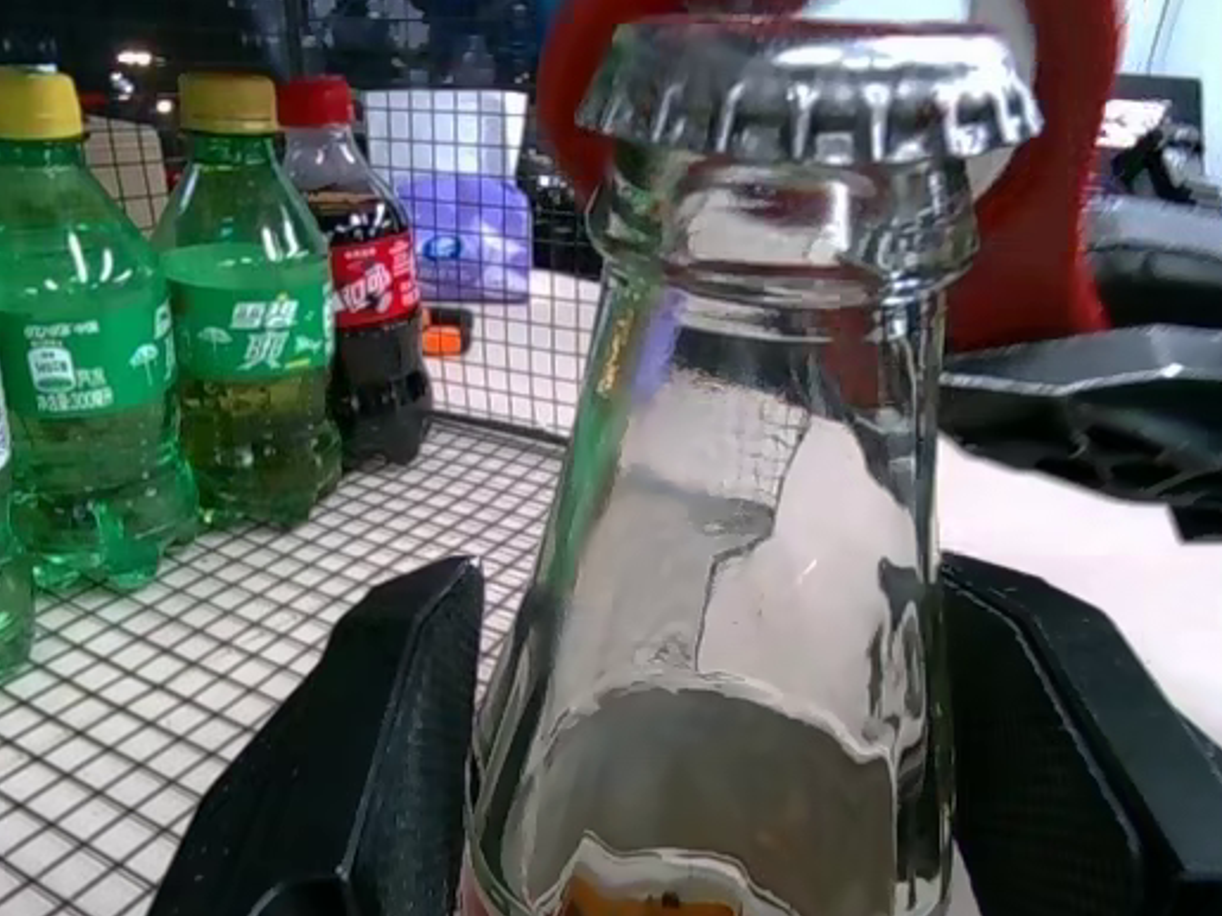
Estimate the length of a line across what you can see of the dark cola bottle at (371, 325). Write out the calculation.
Real span ≈ 16.1 cm
Endpoints: (325, 76), (397, 464)
Span in the image = √((397 − 325)² + (464 − 76)²) = 395 px
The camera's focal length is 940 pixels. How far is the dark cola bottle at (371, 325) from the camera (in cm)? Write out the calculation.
Distance = focal length × real span ÷ span in the image = 940 × 16.1 ÷ 395 = 38.3 cm
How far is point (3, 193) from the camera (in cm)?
26.8
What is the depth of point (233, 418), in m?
0.341
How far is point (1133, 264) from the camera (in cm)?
12.6
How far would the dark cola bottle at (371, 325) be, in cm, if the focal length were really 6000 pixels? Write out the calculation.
Distance = focal length × real span ÷ span in the image = 6000 × 16.1 ÷ 395 = 244.6 cm
